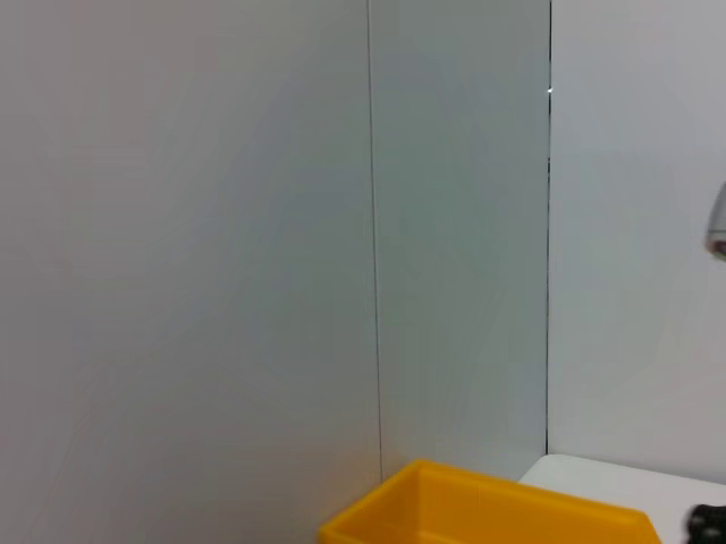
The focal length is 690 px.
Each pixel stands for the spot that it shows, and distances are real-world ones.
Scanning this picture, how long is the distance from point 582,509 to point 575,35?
1.754 feet

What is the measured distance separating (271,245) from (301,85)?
10.1 centimetres

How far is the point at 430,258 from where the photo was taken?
23.27 inches

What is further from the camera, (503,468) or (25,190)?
(503,468)

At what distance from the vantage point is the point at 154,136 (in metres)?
0.337

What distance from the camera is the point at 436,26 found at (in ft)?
1.859

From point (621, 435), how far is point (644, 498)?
9.8cm

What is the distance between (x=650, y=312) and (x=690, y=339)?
51 millimetres

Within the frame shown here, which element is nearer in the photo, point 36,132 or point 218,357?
point 36,132

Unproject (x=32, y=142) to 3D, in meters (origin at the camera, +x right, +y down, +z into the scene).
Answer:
(-0.132, -0.054, 0.285)

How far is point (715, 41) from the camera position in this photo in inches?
28.87

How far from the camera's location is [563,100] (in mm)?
810

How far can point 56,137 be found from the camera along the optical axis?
0.294m

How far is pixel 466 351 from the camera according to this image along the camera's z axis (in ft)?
2.202

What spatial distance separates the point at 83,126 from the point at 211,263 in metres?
0.101

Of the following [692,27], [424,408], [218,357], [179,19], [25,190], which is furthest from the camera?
[692,27]

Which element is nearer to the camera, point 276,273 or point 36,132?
point 36,132

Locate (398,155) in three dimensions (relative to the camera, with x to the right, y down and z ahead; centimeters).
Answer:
(3.4, -9.2, 53.3)

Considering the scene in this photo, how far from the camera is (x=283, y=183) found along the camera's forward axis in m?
0.420

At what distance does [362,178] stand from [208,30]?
6.53 inches

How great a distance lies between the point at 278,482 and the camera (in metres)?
0.438

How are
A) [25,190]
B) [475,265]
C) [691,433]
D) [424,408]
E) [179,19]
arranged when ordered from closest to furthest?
[25,190], [179,19], [424,408], [475,265], [691,433]

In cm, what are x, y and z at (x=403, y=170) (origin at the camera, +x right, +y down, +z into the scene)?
(3.8, -8.2, 54.0)
